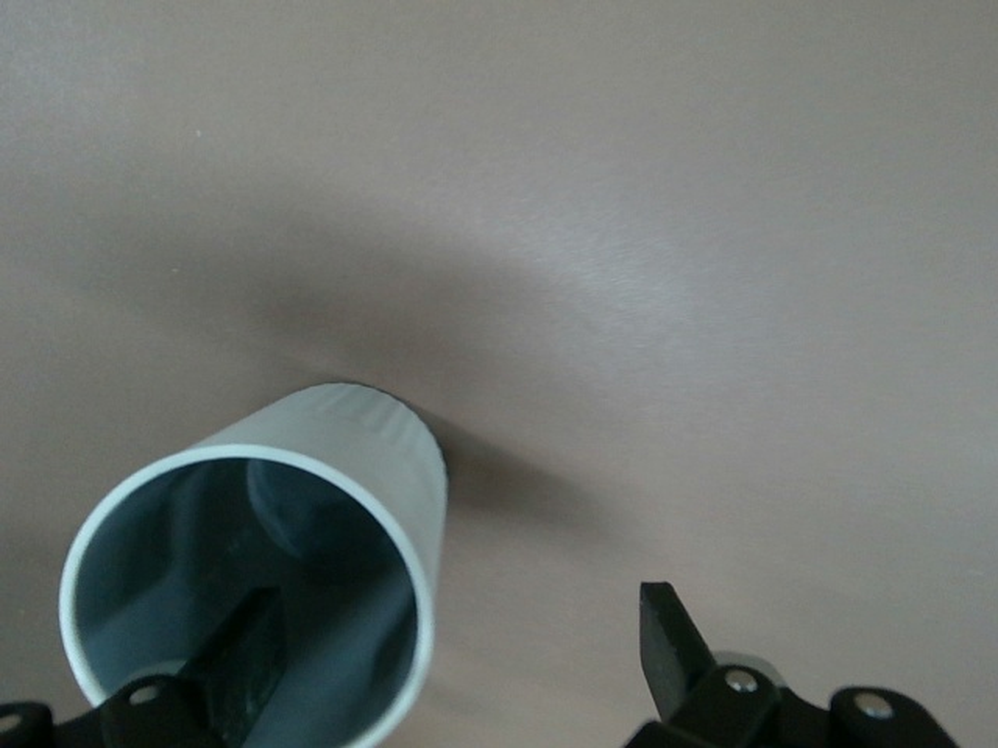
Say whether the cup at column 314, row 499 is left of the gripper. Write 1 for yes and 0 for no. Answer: 1
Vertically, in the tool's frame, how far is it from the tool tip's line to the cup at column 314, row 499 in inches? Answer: up by 0.4
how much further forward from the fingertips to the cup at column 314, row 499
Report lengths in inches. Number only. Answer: 2.0
